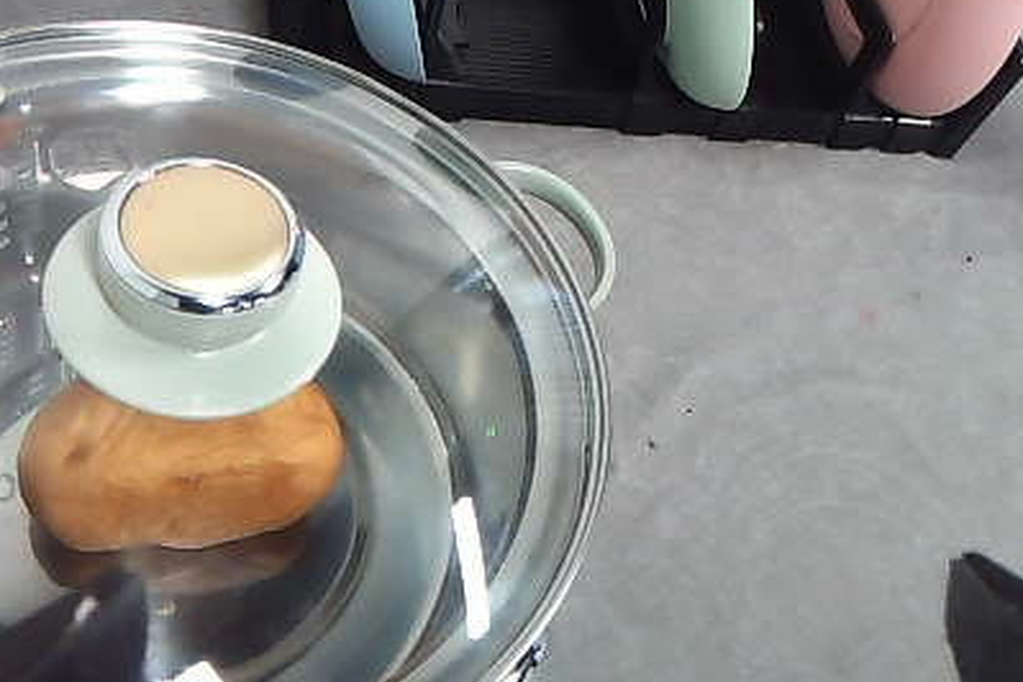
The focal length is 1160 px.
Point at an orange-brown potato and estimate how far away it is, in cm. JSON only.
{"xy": [111, 473], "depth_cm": 33.9}
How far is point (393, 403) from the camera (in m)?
0.437
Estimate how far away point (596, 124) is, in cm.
63.0
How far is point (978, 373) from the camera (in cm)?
61.5
